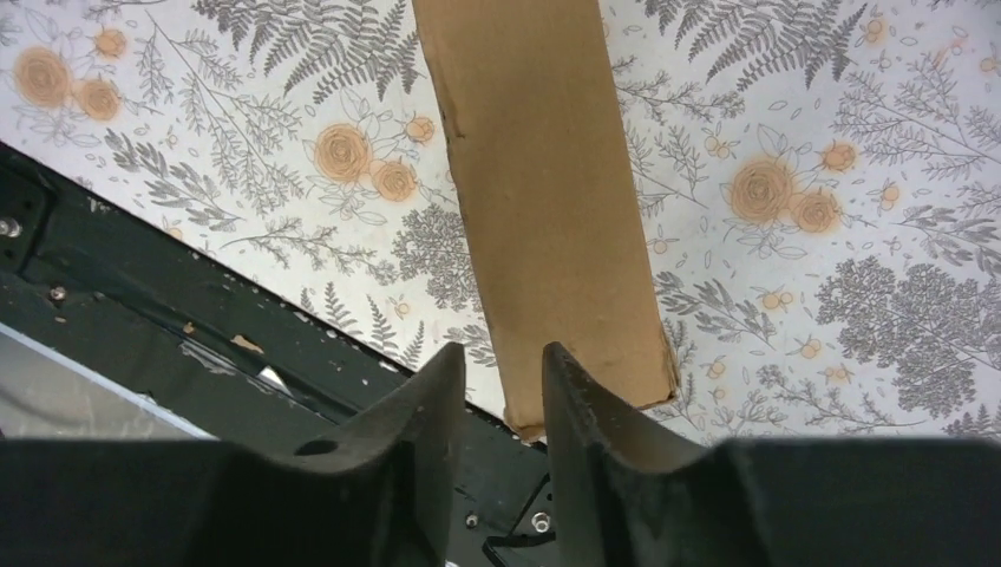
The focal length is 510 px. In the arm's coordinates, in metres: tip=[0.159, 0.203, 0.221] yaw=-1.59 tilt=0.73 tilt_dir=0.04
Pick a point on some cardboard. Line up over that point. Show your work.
Cardboard: pixel (516, 53)
Going straight down, the gripper lands at: (508, 327)
Gap right in the picture ≈ 0.003 m
Gap up in the picture ≈ 0.091 m
Picture right, in the arm's axes = (cos(yaw), sin(yaw)) = (cos(-1.59), sin(-1.59)) = (-0.019, -1.000)
Picture up, in the arm's axes = (-sin(yaw), cos(yaw)) = (1.000, -0.019)
Move = gap right × picture right + gap up × picture up = 0.003 × (-0.019, -1.000) + 0.091 × (1.000, -0.019) = (0.091, -0.005) m
New position = tip + move = (0.159, 0.203) + (0.091, -0.005) = (0.250, 0.198) m
Length of the move = √(0.091² + (-0.005)²) = 0.091 m
Lined up before moving (within 0.02 m)? 0.091 ≥ 0.02, so no
